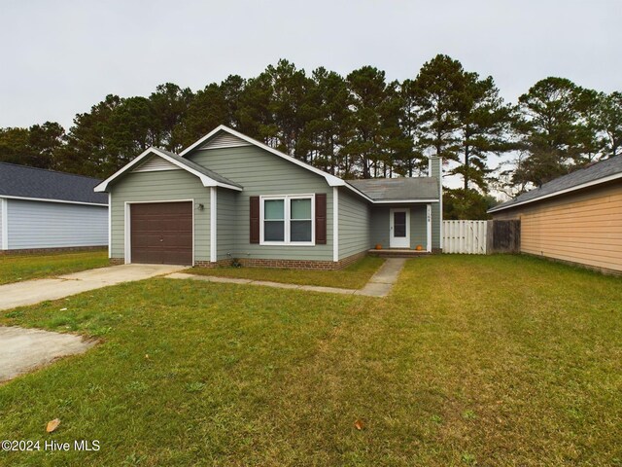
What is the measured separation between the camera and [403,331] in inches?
173

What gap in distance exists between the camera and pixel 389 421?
93.5 inches

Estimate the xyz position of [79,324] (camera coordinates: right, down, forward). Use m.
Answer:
(-3.27, 1.28, 4.45)

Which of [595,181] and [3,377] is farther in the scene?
[595,181]

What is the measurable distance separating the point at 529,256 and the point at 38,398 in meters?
17.4

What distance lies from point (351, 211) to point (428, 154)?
59.6 ft

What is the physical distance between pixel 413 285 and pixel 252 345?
5.14m

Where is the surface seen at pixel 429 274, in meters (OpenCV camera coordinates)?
(3.58, 1.25, 9.54)

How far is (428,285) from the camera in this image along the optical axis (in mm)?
7754

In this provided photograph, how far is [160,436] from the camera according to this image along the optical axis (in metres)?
2.17

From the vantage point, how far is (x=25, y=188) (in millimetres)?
16109

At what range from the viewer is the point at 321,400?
105 inches

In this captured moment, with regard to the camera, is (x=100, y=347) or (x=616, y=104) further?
(x=616, y=104)

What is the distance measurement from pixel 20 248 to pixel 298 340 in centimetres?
1817

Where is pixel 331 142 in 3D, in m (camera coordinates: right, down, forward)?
(1.83, -7.96, 27.56)

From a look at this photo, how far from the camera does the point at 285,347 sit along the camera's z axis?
12.3 ft

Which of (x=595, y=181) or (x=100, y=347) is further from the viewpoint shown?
(x=595, y=181)

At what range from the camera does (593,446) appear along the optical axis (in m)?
2.10

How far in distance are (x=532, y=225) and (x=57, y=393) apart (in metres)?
17.5

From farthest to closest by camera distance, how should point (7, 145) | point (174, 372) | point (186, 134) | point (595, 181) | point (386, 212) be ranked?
point (7, 145)
point (186, 134)
point (386, 212)
point (595, 181)
point (174, 372)

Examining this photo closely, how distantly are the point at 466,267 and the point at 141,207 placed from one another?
1158cm

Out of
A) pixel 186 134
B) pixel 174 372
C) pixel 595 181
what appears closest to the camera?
pixel 174 372

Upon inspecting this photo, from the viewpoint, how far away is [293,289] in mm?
7168
